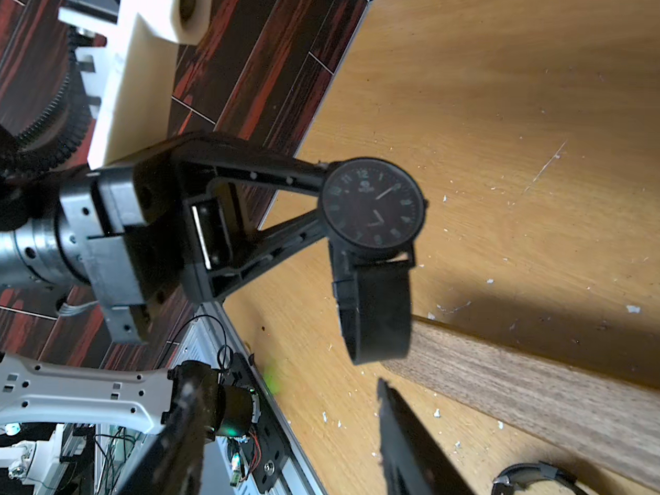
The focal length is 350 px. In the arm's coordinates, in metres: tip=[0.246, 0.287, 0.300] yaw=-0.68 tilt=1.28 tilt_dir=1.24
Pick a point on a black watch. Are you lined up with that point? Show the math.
Black watch: pixel (518, 476)
Spot straight below the gripper: (596, 469)
Error right in the image ≈ -0.047 m
Error up in the image ≈ -0.003 m
Image right, in the arm's axes = (cos(yaw), sin(yaw)) = (cos(-0.68), sin(-0.68)) = (0.778, -0.629)
Image up, in the arm's axes = (-sin(yaw), cos(yaw)) = (0.629, 0.778)
Move = error right × image right + error up × image up = -0.047 × (0.778, -0.629) + (-0.003) × (0.629, 0.778) = (-0.038, 0.027) m
New position = tip + move = (0.246, 0.287) + (-0.038, 0.027) = (0.208, 0.314) m
Length of the move = √((-0.038)² + 0.027²) = 0.047 m
Lined up (within 0.02 m)? 0.047 ≥ 0.02, so no
